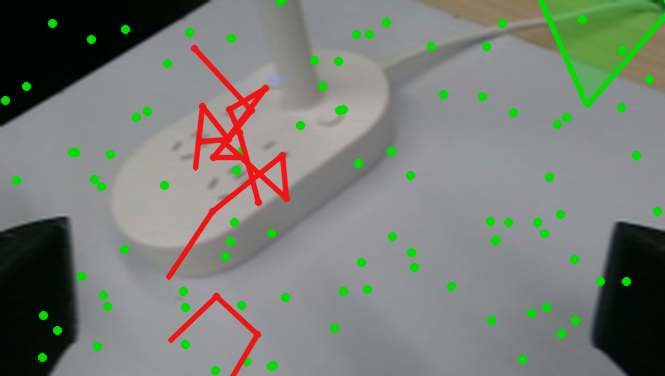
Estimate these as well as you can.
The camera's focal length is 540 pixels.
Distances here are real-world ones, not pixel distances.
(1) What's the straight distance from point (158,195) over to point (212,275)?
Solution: ~5 cm.
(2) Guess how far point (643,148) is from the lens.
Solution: ~30 cm.
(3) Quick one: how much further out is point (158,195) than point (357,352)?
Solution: ~5 cm.
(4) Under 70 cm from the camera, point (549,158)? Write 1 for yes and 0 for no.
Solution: 1
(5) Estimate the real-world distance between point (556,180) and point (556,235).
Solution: ~4 cm.
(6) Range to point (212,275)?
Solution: ~29 cm.
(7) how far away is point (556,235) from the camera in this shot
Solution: ~27 cm.
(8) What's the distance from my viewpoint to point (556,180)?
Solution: ~29 cm.
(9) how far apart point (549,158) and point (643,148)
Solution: ~5 cm.
